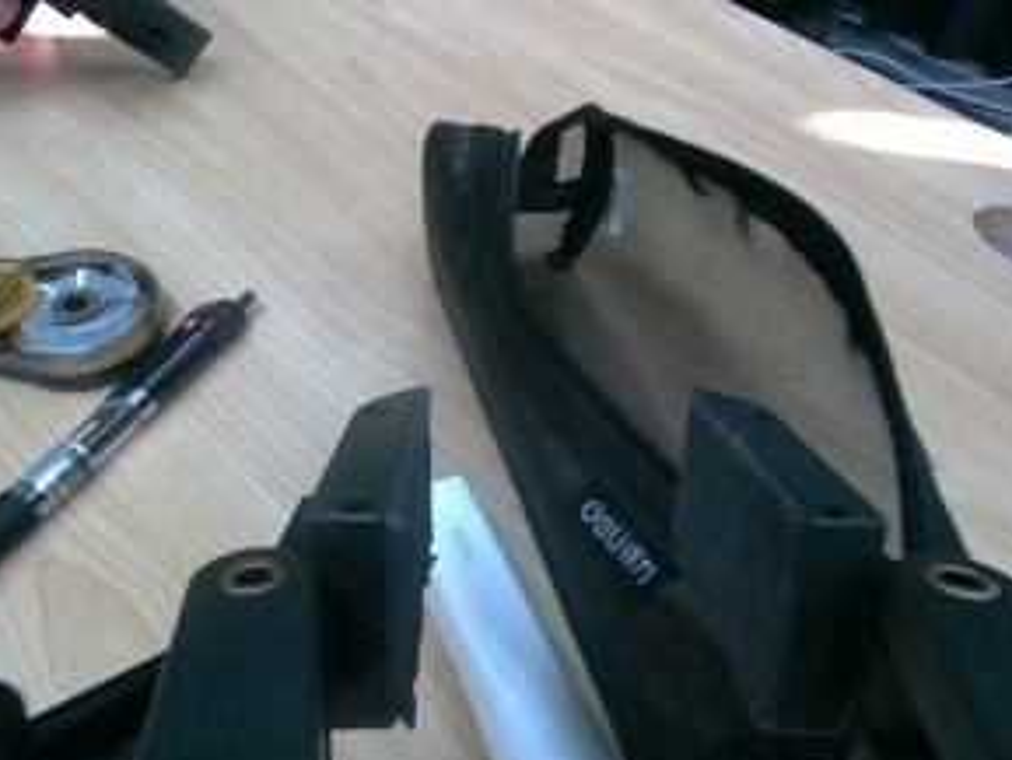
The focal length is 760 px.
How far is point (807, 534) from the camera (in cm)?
7.2
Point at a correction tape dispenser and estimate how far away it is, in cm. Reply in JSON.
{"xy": [5, 316], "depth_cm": 22.3}
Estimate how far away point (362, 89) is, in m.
0.352
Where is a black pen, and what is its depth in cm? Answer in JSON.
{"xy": [40, 481], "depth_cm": 19.4}
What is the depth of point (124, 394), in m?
0.216
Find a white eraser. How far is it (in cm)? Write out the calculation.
Location: (513, 674)
Endpoints: (463, 689), (553, 641)
Span in pixels = √((553 − 463)² + (689 − 641)²) = 102 px
Real span ≈ 2.3 cm
Depth = focal length × real span ÷ span in pixels = 760 × 2.3 ÷ 102 = 17.1 cm
